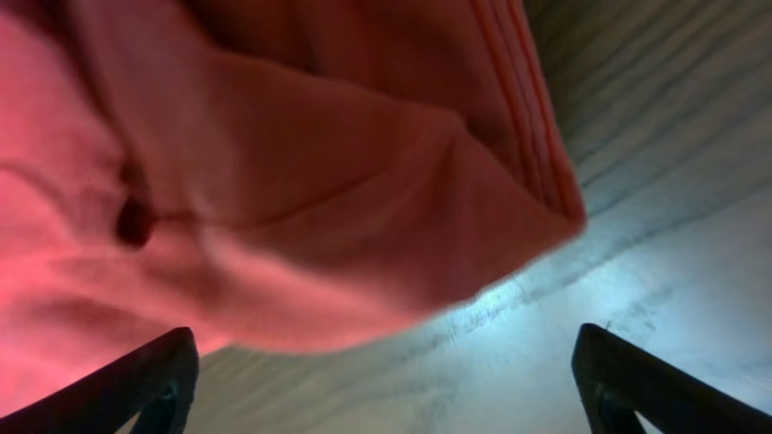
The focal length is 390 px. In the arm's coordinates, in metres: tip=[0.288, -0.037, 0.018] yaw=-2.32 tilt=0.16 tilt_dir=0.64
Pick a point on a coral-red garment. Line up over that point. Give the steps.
Coral-red garment: at (331, 125)
Where the gripper would land: (387, 333)
Gap right in the picture ≈ -0.016 m
Gap up in the picture ≈ 0.052 m
Picture right, in the arm's axes = (cos(yaw), sin(yaw)) = (cos(-2.32), sin(-2.32)) = (-0.681, -0.732)
Picture up, in the arm's axes = (-sin(yaw), cos(yaw)) = (0.732, -0.681)
Move = gap right × picture right + gap up × picture up = -0.016 × (-0.681, -0.732) + 0.052 × (0.732, -0.681) = (0.049, -0.024) m
Target = tip + move = (0.288, -0.037) + (0.049, -0.024) = (0.337, -0.061) m
Length of the move = √(0.049² + (-0.024)²) = 0.055 m
Lined up already (within 0.02 m)? 0.055 ≥ 0.02, so no
